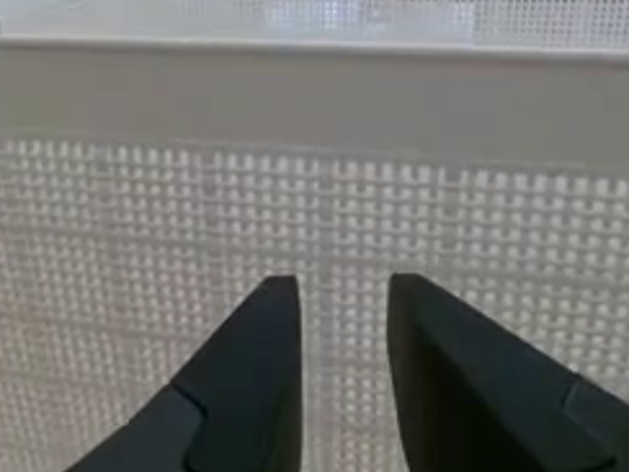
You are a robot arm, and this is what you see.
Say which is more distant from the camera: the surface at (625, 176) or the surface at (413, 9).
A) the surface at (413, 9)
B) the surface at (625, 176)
A
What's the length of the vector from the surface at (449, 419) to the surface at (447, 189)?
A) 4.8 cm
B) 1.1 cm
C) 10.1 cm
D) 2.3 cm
C
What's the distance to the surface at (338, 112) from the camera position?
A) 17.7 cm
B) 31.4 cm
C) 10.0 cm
A
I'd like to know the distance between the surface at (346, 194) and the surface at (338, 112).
1.9 cm.
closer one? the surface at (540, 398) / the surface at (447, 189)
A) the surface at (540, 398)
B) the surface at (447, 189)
A
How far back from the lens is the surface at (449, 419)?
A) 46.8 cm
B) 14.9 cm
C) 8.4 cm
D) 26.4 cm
C
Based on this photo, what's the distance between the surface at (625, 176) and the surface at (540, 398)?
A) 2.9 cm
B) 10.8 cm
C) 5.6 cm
B
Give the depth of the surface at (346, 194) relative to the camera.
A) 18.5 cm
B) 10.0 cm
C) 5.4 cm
A
